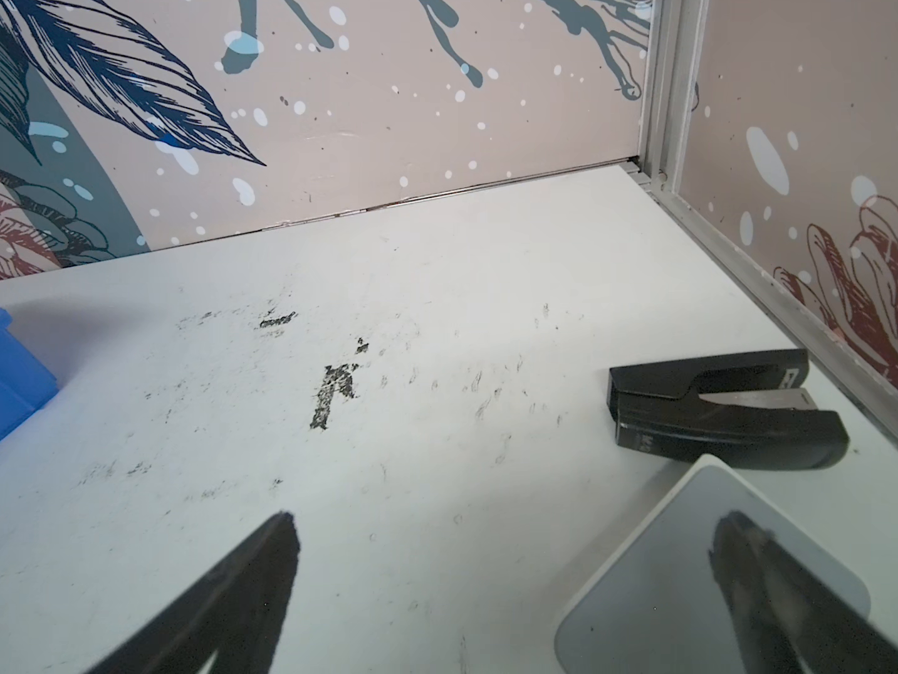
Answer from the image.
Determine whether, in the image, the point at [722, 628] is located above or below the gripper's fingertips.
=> Below.
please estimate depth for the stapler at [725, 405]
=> 19.9 centimetres.
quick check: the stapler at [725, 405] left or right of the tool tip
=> Right.
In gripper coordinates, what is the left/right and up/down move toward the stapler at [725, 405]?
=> Right by 10.2 centimetres, down by 4.5 centimetres.
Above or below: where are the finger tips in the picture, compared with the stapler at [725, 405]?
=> Below.
